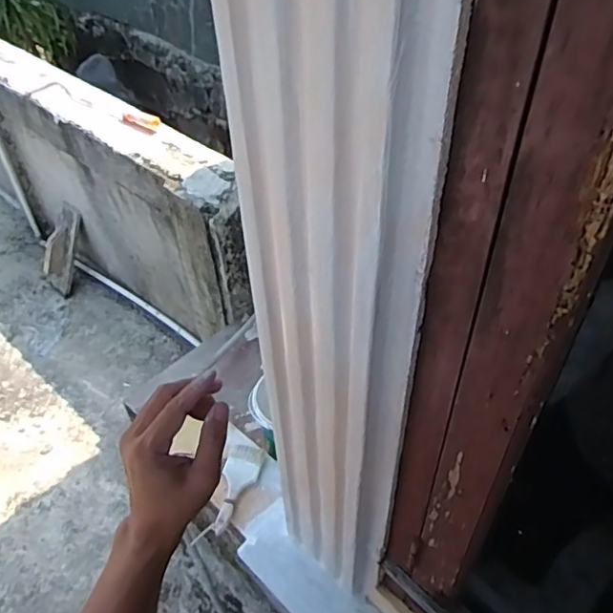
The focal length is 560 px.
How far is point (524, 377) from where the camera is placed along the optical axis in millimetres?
442

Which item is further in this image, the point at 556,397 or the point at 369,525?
the point at 556,397

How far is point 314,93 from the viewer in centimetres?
40.2

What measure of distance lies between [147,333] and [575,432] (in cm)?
164.5

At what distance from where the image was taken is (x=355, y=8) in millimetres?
343

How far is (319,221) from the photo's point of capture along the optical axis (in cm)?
47.4

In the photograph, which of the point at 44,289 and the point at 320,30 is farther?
the point at 44,289

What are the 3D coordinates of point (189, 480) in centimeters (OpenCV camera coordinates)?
(-9.2, 13.6, 43.7)

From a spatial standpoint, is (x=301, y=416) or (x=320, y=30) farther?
(x=301, y=416)

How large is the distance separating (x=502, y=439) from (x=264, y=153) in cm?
32.8

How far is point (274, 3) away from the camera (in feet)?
1.27

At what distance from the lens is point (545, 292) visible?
15.14 inches

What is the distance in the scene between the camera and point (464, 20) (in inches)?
12.57

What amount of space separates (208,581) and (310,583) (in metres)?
0.64

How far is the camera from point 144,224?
1846 millimetres

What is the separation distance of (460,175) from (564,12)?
0.392ft

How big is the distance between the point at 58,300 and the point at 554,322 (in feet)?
7.66

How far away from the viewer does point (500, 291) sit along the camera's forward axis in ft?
1.36

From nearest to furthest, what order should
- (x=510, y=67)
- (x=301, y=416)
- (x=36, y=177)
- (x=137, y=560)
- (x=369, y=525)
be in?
(x=510, y=67) < (x=137, y=560) < (x=301, y=416) < (x=369, y=525) < (x=36, y=177)

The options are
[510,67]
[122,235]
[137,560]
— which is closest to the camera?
[510,67]

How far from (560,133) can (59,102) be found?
1895mm

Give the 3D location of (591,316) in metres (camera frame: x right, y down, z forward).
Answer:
(0.440, 0.015, 0.866)

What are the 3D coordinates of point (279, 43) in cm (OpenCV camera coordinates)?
(-2.0, -18.8, 40.1)
